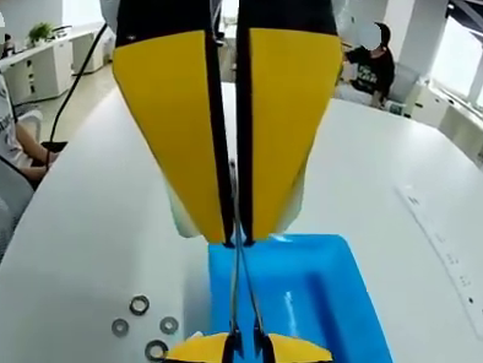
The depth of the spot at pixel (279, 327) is 8 inches.
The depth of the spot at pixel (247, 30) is 2 inches.
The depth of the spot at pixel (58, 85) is 99 inches.
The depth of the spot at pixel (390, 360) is 5 inches.
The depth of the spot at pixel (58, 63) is 94 inches.
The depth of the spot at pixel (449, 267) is 10 inches.
